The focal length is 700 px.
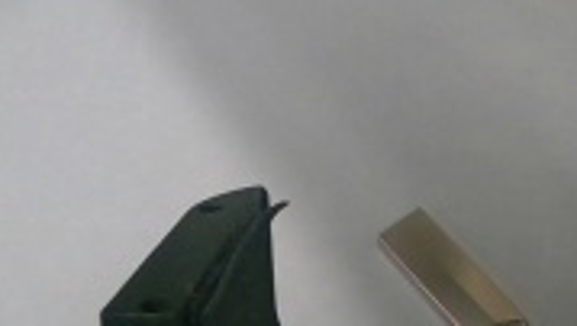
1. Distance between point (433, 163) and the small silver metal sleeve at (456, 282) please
Close to 33 millimeters.
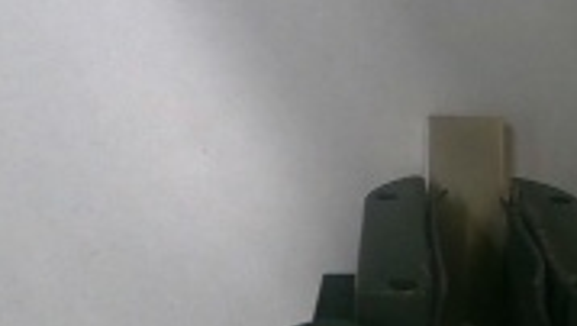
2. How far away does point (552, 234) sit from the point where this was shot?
Roughly 81 millimeters from the viewpoint.
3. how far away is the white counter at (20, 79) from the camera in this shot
Maybe 124 millimeters.
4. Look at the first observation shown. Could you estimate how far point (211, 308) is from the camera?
Roughly 76 millimeters.
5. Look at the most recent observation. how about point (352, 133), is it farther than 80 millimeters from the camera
yes
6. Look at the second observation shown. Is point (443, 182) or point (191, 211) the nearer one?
Point (443, 182), by the look of it.
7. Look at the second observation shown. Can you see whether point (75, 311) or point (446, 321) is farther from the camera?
Point (75, 311) is farther.
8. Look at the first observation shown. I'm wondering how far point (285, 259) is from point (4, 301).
Around 60 millimeters.
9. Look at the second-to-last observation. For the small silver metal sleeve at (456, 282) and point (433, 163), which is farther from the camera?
The more distant is point (433, 163).
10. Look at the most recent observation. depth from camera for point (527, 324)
Close to 81 millimeters.
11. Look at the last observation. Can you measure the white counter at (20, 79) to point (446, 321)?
It's about 80 millimeters.
